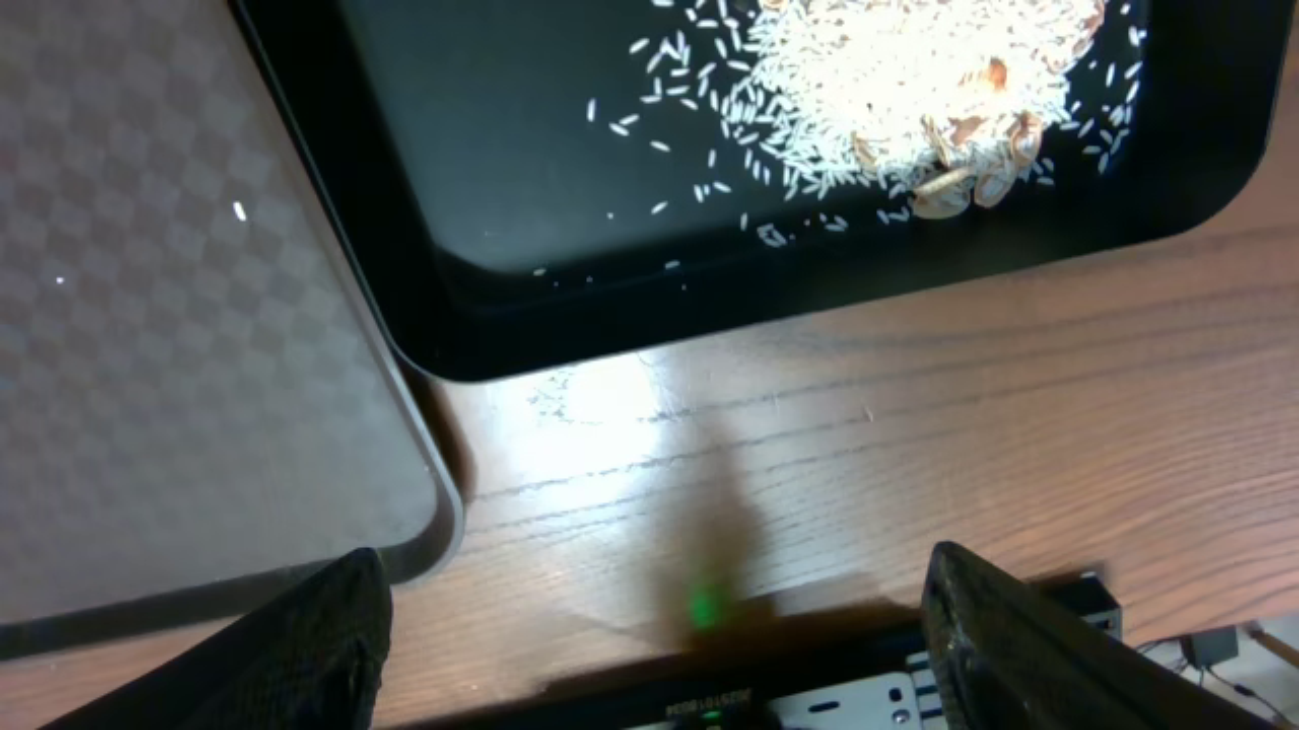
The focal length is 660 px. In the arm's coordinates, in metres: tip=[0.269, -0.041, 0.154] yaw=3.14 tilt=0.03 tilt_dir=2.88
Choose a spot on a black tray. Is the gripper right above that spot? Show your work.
Black tray: at (480, 78)
Spot straight below the gripper: (631, 266)
Error right in the picture ≈ -0.049 m
Error up in the picture ≈ 0.065 m
Picture right, in the arm's axes = (cos(yaw), sin(yaw)) = (cos(3.14), sin(3.14)) = (-1.000, 0.002)
Picture up, in the arm's axes = (-sin(yaw), cos(yaw)) = (-0.002, -1.000)
Move = error right × picture right + error up × picture up = -0.049 × (-1.000, 0.002) + 0.065 × (-0.002, -1.000) = (0.049, -0.065) m
Target = tip + move = (0.269, -0.041) + (0.049, -0.065) = (0.318, -0.106) m
Distance to move = √(0.049² + (-0.065)²) = 0.081 m
Lined up (within 0.02 m)? 0.081 ≥ 0.02, so no
